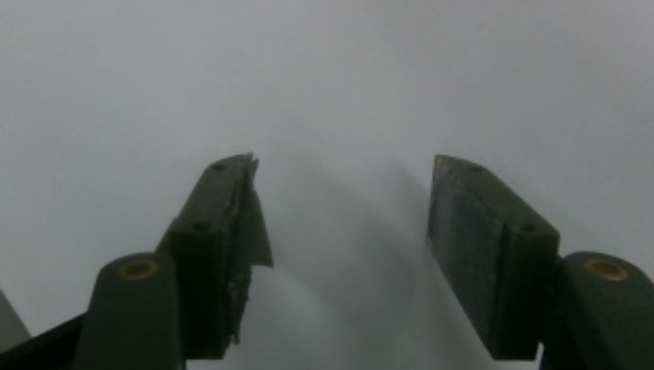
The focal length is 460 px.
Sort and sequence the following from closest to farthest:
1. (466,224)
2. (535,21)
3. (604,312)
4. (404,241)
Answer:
1. (604,312)
2. (466,224)
3. (404,241)
4. (535,21)

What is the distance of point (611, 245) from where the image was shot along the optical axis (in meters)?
0.103

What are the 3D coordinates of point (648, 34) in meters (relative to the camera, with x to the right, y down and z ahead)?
(0.087, -0.041, 0.125)

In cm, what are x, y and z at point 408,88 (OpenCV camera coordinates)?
(2.2, -2.6, 12.5)

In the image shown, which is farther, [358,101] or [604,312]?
[358,101]

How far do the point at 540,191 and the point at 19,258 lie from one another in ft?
0.414

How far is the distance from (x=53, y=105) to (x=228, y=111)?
50mm

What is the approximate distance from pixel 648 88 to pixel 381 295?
3.59 inches

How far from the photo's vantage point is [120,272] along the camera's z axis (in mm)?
65

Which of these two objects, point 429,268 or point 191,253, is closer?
point 191,253

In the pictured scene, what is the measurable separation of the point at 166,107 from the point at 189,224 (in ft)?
0.206

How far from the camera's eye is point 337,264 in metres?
0.123

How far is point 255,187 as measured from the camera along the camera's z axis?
0.108 m

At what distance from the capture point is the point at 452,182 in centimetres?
9.1

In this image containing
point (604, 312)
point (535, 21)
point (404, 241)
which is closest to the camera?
point (604, 312)

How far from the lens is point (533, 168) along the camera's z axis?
0.339ft

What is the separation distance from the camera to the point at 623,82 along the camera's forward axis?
0.125 m

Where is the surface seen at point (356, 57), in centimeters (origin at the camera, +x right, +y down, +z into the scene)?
(0.8, -3.5, 12.5)

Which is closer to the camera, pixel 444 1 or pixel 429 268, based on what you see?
pixel 429 268

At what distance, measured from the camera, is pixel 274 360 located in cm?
12.1

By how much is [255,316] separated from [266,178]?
0.108ft

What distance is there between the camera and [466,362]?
10.2 centimetres

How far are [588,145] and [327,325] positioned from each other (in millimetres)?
76
